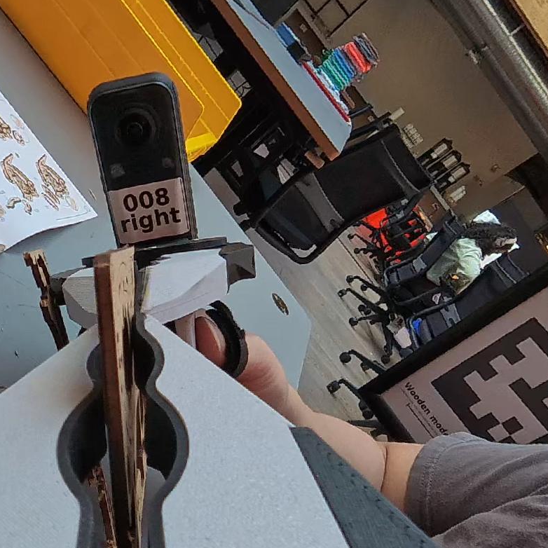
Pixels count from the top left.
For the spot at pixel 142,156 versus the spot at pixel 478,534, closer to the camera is the spot at pixel 142,156.
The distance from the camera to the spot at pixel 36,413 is 3.5 inches.
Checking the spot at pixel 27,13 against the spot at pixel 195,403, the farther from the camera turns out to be the spot at pixel 27,13.
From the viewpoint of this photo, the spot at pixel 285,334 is 28.8 inches away.
